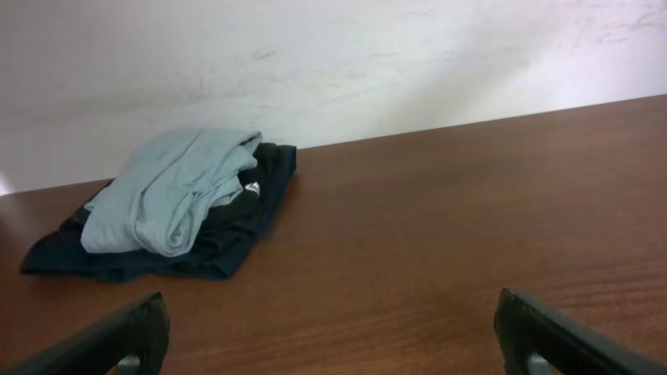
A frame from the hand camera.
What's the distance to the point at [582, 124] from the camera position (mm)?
576 millimetres
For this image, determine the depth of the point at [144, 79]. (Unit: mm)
545 millimetres
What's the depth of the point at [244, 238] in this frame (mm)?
380 millimetres
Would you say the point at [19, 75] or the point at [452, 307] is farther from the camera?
the point at [19, 75]
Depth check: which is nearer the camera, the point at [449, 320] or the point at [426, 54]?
the point at [449, 320]
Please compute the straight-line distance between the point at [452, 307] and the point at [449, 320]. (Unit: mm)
14 millimetres
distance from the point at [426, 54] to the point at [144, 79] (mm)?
468 millimetres
